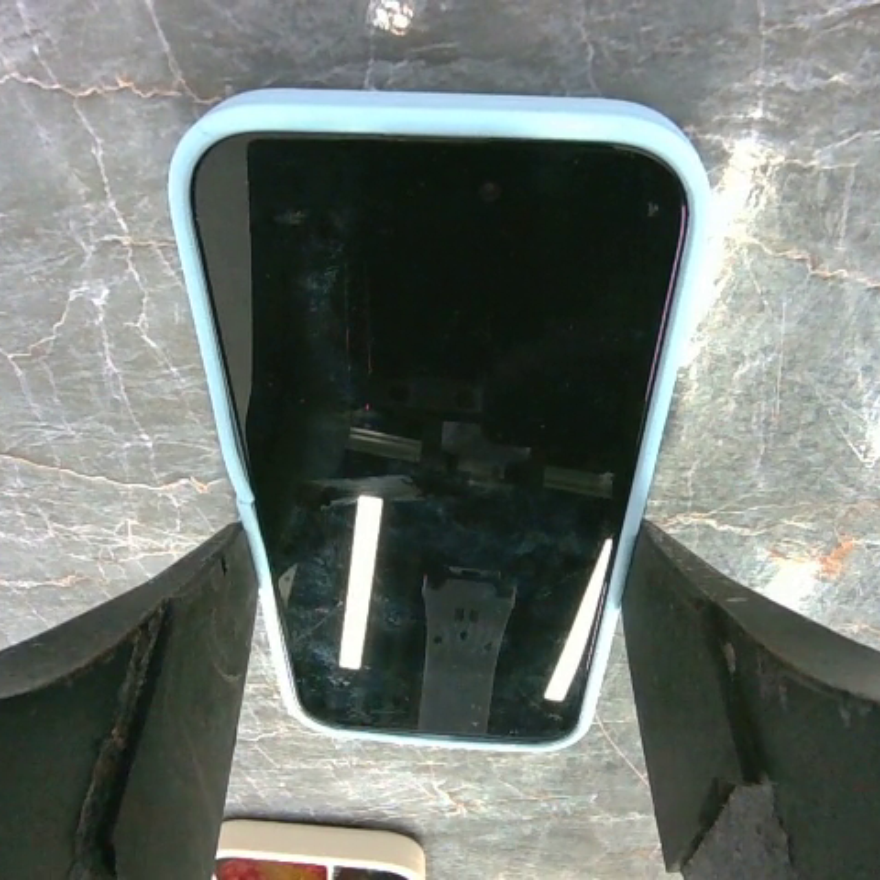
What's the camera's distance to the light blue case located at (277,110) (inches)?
I'd estimate 3.8 in.
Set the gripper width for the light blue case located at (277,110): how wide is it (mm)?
Something like 78 mm.
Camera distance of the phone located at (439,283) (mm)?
109 mm or so.
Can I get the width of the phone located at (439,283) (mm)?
Something like 77 mm.
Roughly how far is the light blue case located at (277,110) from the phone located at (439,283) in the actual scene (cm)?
They're about 3.2 cm apart.
